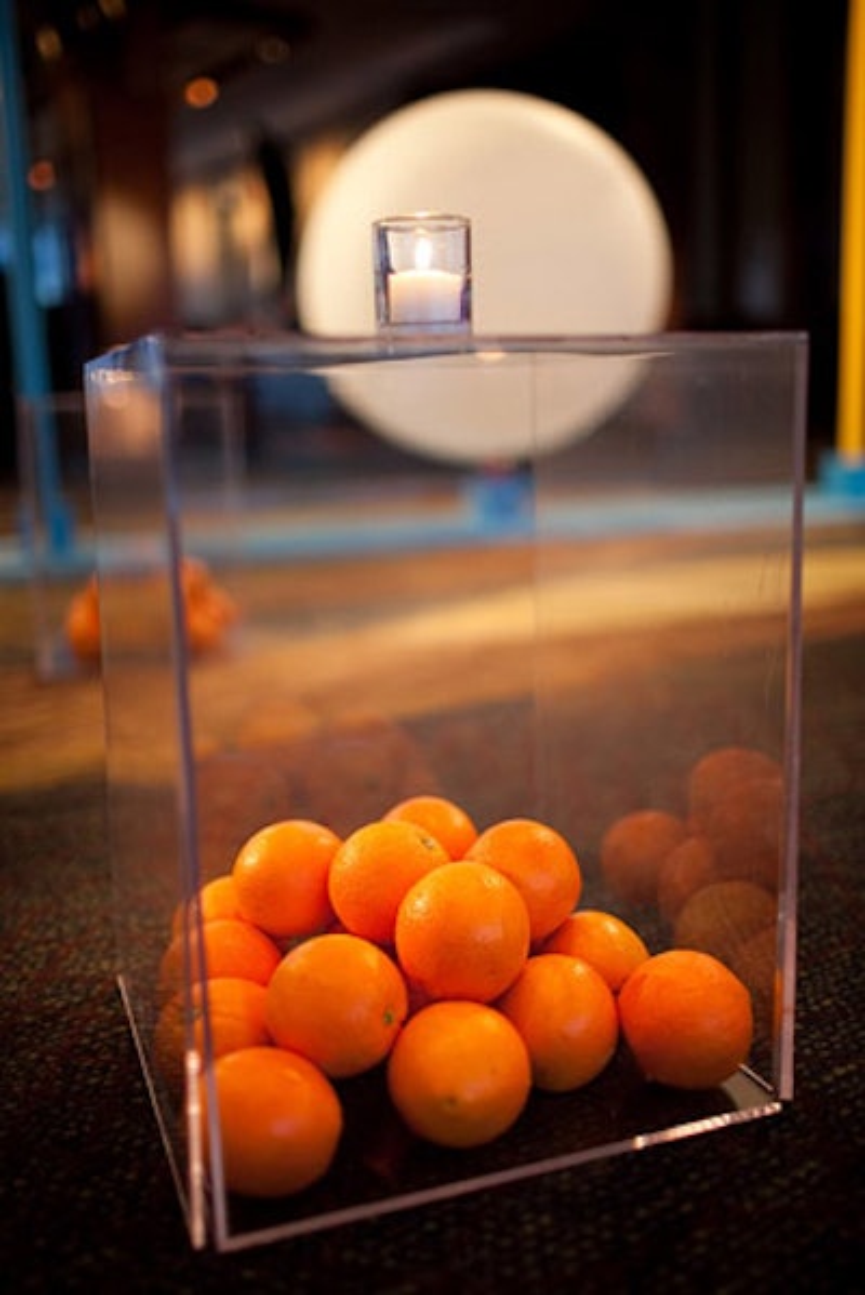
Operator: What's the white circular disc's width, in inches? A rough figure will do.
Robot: 19
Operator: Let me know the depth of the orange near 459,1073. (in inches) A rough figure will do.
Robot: 40
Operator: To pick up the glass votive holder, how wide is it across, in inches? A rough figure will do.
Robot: 2
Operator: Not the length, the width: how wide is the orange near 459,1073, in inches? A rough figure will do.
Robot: 3
